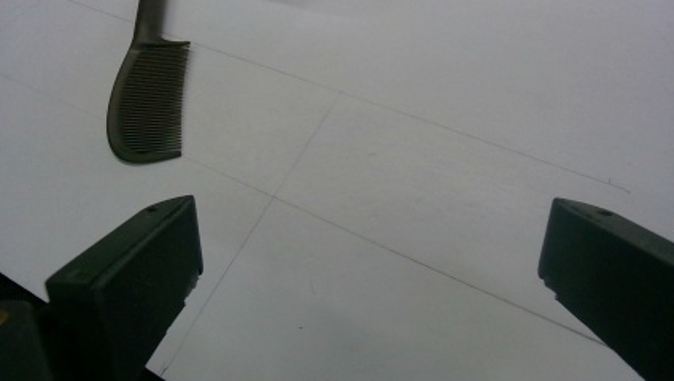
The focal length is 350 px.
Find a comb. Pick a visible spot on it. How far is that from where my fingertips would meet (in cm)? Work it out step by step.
Where the fingertips would meet: at (363, 210), depth ≈ 11.2 cm
Comb: at (147, 97), depth ≈ 24.6 cm
Ahead = object depth - fingertip depth = 24.6 - 11.2 = 13.4 cm
Right of the fingertips ≈ -14.4 cm
Down from the fingertips ≈ -7.3 cm
Total distance = sqrt(ahead^2 + right^2 + down^2) = sqrt(13.4^2 + (-14.4)^2 + (-7.3)^2) = 21.0 cm
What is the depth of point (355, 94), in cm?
24.5
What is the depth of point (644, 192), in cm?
19.9
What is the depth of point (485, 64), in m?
0.252
